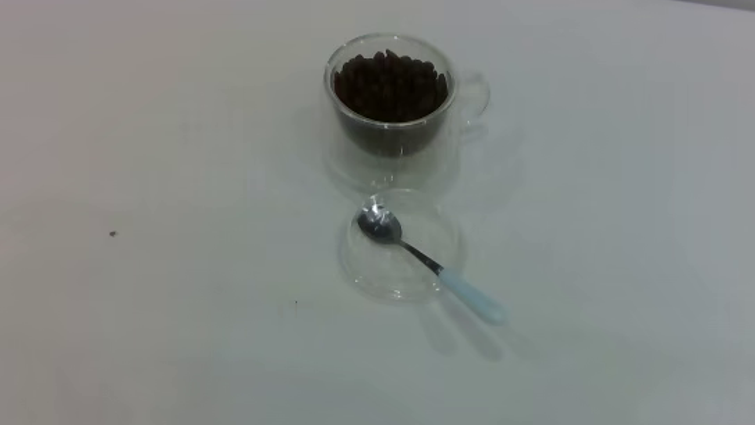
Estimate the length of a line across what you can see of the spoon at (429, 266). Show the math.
Actual size ≈ 12.6 cm
Edge pixels: (361, 208), (496, 324)
Size in pixels = √((496 - 361)² + (324 - 208)²) = 178 px
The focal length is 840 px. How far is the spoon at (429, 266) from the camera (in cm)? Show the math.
Depth = focal length · actual size / size in pixels = 840 · 12.6 / 178 = 59.5 cm
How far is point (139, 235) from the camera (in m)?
0.565
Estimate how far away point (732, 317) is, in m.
0.558
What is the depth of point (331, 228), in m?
0.578
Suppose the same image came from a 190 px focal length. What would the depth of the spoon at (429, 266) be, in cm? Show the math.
Depth = focal length · actual size / size in pixels = 190 · 12.6 / 178 = 13.4 cm
